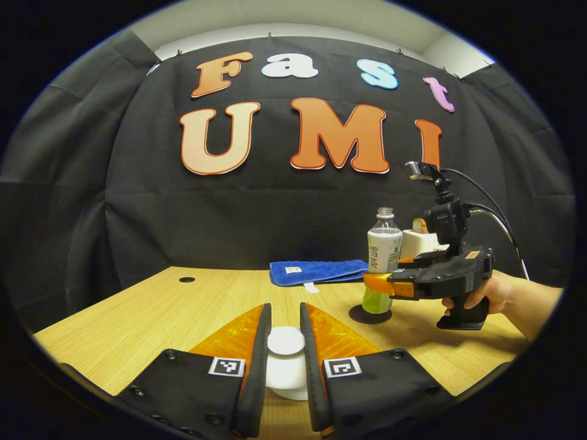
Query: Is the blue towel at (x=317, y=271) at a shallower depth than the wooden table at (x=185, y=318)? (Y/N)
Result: N
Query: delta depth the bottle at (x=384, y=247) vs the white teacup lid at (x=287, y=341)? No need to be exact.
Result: about 184 millimetres
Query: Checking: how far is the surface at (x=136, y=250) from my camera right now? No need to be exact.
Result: about 596 millimetres
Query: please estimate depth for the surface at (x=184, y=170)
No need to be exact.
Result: about 634 millimetres
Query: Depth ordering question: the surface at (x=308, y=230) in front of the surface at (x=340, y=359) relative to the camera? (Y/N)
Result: N
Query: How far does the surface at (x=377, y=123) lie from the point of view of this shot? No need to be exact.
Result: about 624 millimetres
